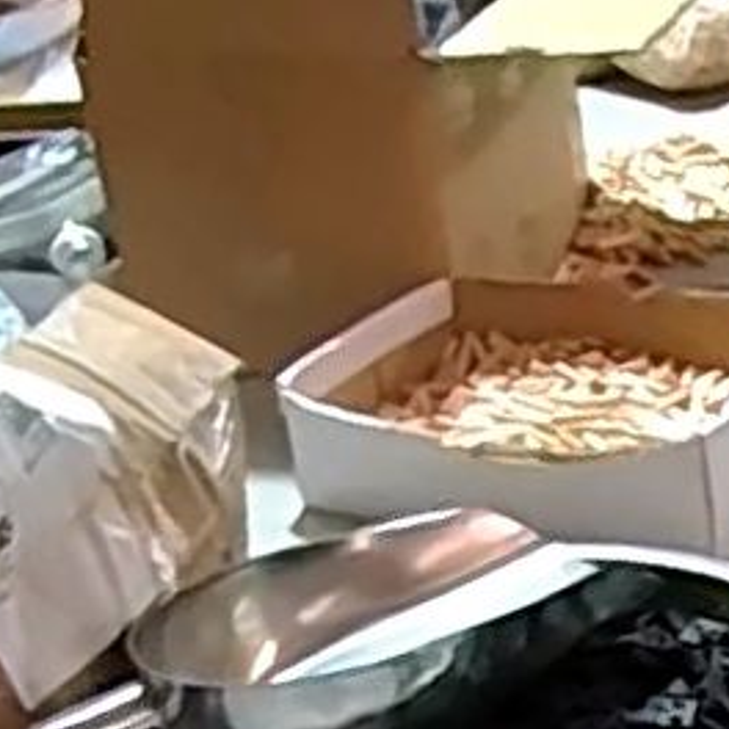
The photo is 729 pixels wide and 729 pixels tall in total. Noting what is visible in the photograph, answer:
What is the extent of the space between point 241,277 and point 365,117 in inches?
5.14

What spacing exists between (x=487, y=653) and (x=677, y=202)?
27.02 inches

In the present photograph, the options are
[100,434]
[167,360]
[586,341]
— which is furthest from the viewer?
[586,341]

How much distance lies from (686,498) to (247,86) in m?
0.38

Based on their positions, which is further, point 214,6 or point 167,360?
point 214,6

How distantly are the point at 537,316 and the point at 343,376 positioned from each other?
126 millimetres

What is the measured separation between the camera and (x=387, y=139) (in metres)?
0.94

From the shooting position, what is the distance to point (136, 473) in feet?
1.99

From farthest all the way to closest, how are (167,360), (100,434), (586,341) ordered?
(586,341) > (167,360) > (100,434)

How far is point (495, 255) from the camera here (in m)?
1.03

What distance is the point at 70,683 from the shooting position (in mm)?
568

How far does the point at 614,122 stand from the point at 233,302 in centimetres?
45.6

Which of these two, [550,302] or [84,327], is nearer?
[84,327]

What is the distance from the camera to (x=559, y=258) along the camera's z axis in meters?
1.12

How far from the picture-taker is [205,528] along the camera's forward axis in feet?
2.08

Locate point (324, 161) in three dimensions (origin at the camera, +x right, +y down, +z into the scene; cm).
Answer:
(-2.1, -11.0, 97.3)

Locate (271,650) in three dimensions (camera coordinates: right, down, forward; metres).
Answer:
(-0.031, 0.097, 0.603)

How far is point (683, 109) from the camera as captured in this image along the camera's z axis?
1.44m

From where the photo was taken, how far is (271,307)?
101.5cm

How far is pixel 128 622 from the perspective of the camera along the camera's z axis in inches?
22.99

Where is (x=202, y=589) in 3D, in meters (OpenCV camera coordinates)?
(-0.055, 0.078, 0.616)

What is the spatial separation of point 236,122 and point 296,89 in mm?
43
